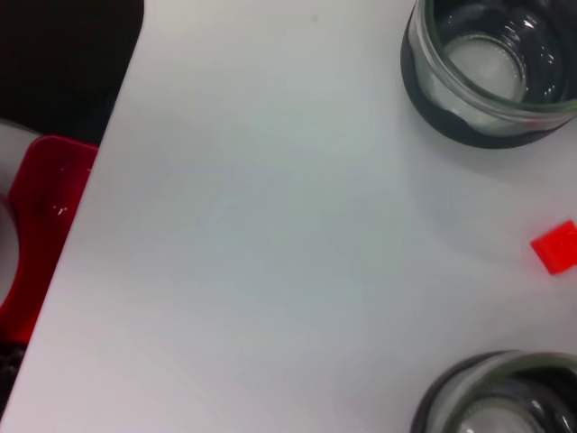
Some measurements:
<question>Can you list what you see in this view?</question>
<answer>I can see two clear glass containers with dark grey around their bases, a small red block, a white surface, and a red object with something white and round beside a dark area at the left.</answer>
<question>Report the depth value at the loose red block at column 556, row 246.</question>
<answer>It's 0.222 m away.</answer>
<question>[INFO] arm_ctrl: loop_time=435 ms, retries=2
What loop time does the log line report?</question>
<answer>The log line reports a loop time of 435 ms.</answer>
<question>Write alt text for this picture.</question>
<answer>A white tabletop seen from above, with two glass containers and a small red block near the right edge and a red object off to the left.</answer>
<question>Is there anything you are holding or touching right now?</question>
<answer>Nothing that I can see</answer>
